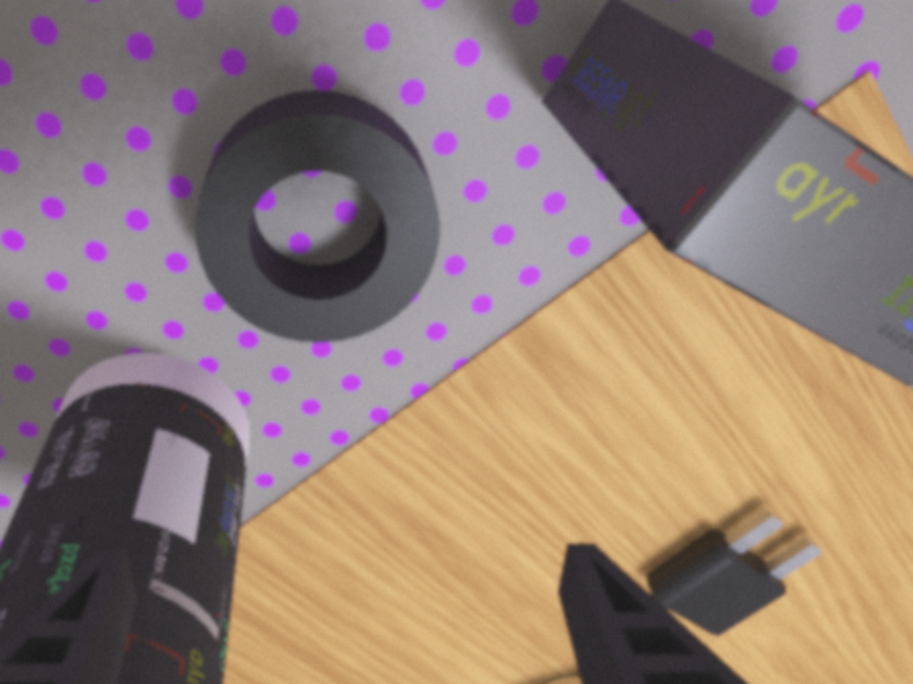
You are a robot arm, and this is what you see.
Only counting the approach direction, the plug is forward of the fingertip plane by 0.10 m.
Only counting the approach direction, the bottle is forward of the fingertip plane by 0.04 m.
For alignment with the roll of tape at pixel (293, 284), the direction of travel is left.
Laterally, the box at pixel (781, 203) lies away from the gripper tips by 0.06 m right.
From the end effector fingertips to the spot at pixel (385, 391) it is 0.11 m.
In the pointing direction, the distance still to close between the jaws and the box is 0.02 m.
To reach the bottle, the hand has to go left.
